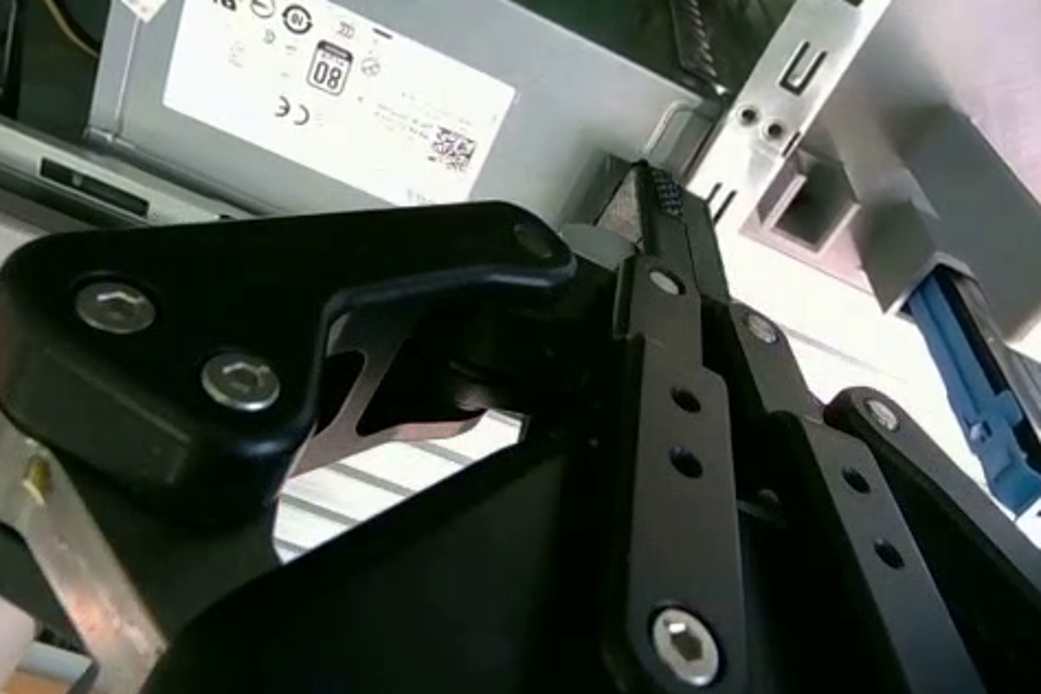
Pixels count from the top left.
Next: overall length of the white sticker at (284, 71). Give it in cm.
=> I'd guess 7.7 centimetres.
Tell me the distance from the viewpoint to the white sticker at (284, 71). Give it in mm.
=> The camera is 207 millimetres from the white sticker at (284, 71).
